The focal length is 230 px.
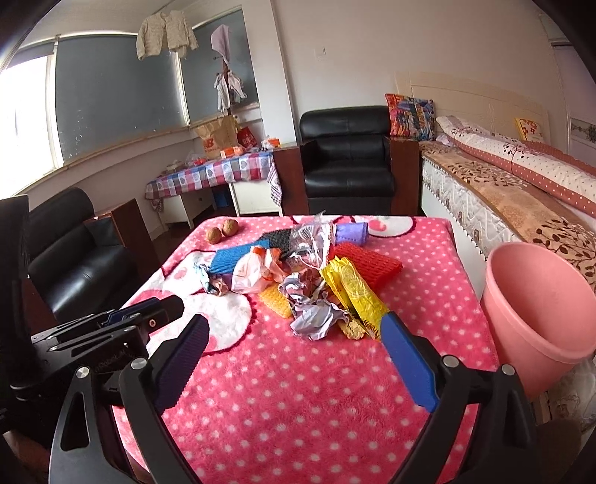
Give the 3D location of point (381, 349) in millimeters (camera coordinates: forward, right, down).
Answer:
(197, 82, 94)

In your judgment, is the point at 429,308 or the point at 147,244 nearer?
the point at 429,308

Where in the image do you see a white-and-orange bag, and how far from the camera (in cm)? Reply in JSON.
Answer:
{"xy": [247, 277], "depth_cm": 27.9}

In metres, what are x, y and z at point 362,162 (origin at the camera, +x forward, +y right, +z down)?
(1.468, 0.457, -0.626)

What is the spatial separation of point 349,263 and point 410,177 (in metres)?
1.27

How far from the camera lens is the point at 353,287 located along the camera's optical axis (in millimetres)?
209

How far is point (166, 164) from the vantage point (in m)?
1.93

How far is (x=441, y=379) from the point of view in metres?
0.06

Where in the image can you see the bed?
[522,208]

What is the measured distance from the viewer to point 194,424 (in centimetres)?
14.5

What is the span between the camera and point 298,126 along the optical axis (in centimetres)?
184.6

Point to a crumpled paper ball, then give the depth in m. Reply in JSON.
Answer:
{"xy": [315, 317], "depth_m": 0.225}

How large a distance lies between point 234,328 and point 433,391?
0.750 ft

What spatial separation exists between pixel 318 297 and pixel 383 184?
48.67 inches

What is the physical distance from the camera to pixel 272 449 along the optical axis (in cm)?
12.7

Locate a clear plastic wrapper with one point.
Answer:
[311,238]

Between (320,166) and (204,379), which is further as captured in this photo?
(320,166)

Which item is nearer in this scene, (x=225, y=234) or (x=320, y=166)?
(x=225, y=234)

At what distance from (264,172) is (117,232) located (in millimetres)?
999

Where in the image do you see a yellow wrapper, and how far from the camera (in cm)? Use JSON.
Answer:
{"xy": [354, 293], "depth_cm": 20.7}

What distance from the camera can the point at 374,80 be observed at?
4.759 ft

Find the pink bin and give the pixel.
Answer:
(539, 309)

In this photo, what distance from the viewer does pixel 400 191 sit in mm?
1279
